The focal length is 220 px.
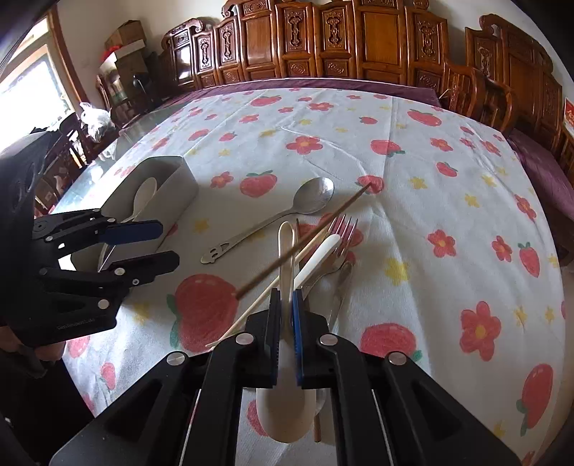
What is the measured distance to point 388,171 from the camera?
0.256 metres

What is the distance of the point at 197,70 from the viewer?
1167 millimetres

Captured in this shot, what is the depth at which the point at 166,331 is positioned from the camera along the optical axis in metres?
0.181

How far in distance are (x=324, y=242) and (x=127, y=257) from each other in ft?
0.694

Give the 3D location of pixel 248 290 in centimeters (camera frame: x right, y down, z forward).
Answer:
(-3.3, 4.3, 19.3)

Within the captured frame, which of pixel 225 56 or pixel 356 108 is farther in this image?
pixel 225 56

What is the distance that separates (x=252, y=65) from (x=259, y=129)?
1.109 metres

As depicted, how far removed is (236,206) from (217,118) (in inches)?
13.53

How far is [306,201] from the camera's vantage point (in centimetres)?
24.5

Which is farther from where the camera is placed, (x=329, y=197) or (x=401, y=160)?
(x=401, y=160)

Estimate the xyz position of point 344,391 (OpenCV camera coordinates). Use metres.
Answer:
(0.017, 0.044, 0.052)

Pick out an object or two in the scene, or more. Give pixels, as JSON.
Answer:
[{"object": "cream spoon", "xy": [286, 358]}]

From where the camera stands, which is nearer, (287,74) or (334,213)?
(334,213)

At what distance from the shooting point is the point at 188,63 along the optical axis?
1153mm

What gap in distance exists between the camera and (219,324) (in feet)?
0.589

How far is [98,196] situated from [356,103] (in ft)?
2.099

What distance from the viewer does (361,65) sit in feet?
2.628

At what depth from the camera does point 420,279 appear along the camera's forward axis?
0.171 meters
